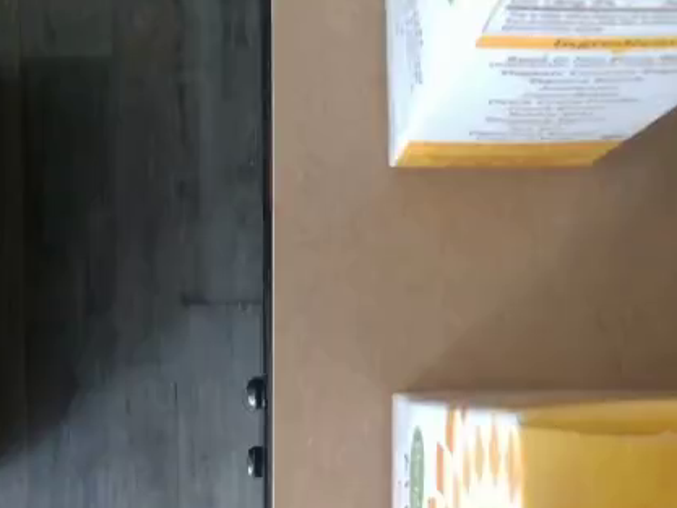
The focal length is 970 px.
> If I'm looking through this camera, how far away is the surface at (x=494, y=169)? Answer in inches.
9.9
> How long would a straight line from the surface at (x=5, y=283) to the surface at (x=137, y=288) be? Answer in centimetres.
12.1
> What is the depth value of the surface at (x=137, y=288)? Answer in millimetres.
958
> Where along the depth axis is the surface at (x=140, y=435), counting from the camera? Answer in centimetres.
93.8
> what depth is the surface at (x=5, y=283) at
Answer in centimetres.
94.9
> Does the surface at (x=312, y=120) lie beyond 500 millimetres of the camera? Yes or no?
No.
